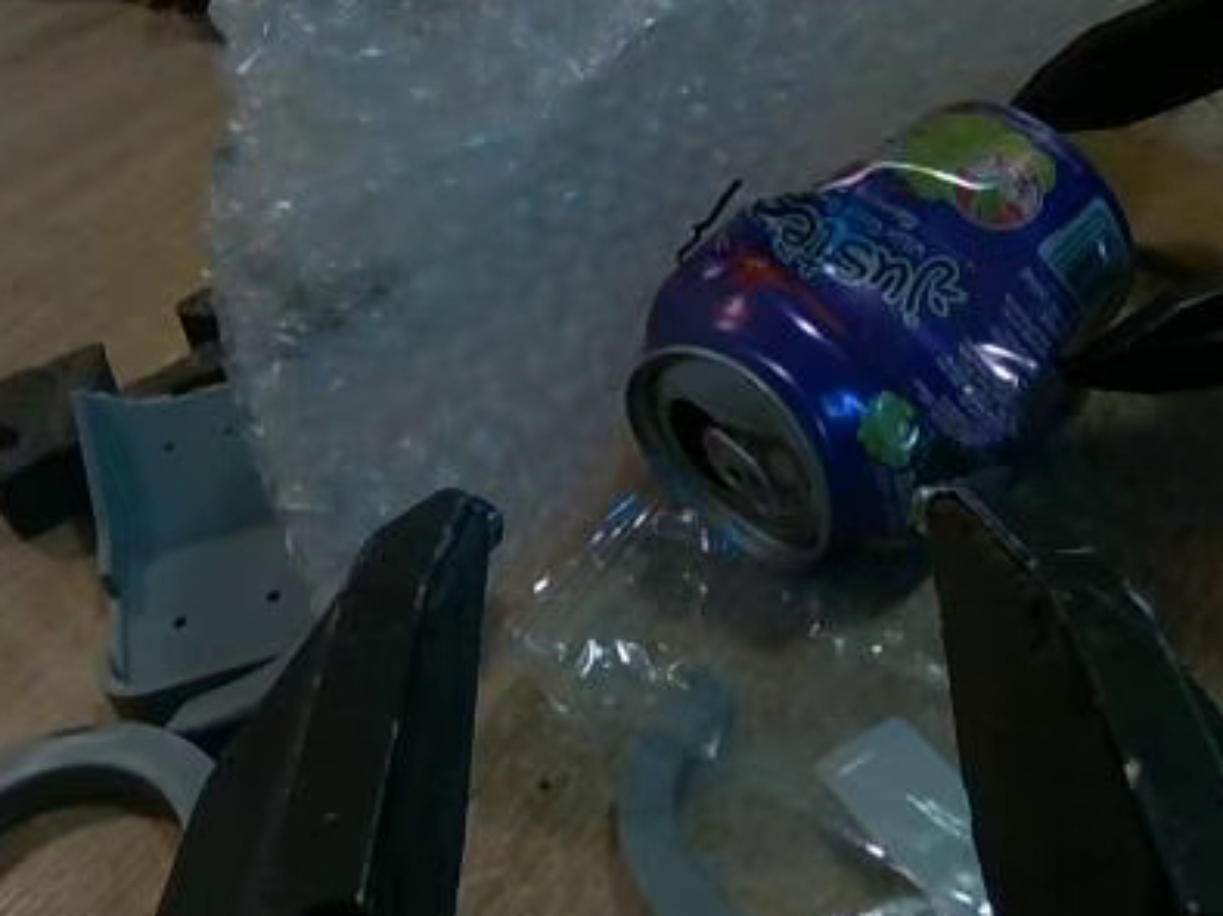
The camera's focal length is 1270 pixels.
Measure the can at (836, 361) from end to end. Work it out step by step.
True size ≈ 10.9 cm
Edge pixels: (679, 492), (1082, 160)
Size in the image = √((1082 − 679)² + (492 − 160)²) = 522 px
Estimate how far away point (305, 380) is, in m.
0.229
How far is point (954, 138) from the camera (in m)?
0.268
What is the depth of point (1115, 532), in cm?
25.9
